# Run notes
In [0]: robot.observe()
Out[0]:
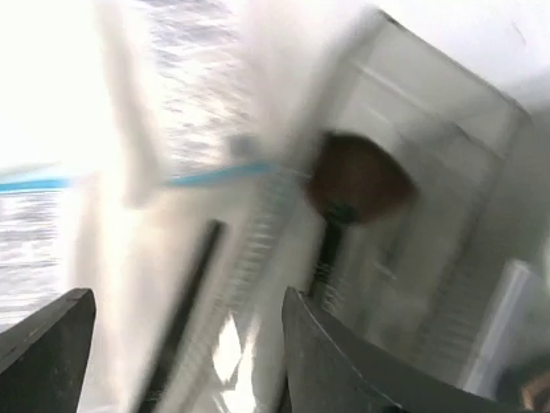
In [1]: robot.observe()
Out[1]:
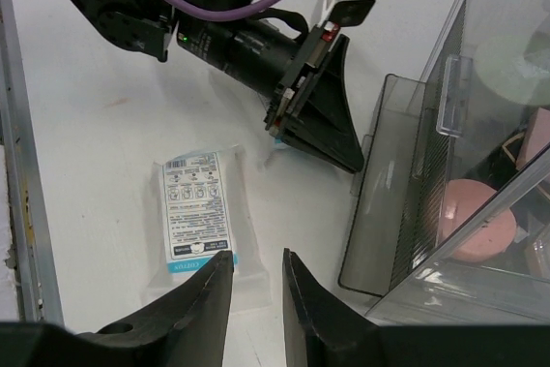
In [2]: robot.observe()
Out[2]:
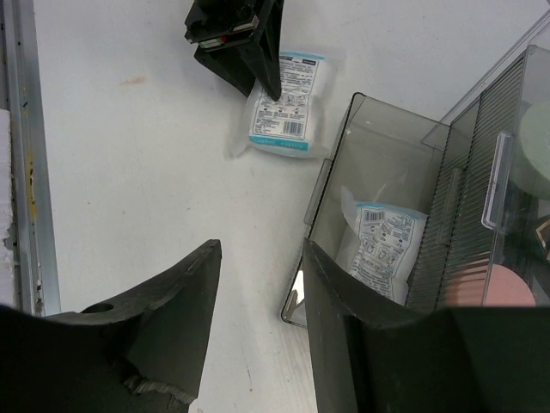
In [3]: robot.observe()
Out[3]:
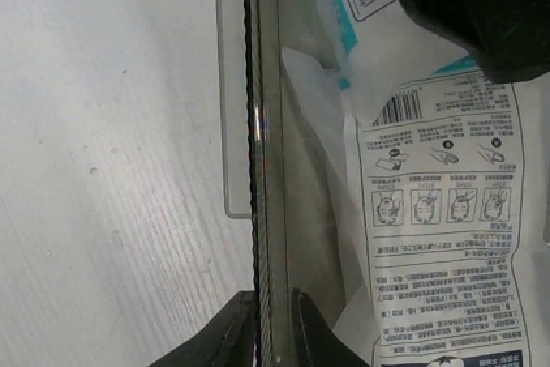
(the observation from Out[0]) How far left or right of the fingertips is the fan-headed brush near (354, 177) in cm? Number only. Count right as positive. +8.5
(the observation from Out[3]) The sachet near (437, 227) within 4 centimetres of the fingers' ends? No
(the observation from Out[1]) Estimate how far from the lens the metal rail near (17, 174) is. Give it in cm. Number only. 42.3
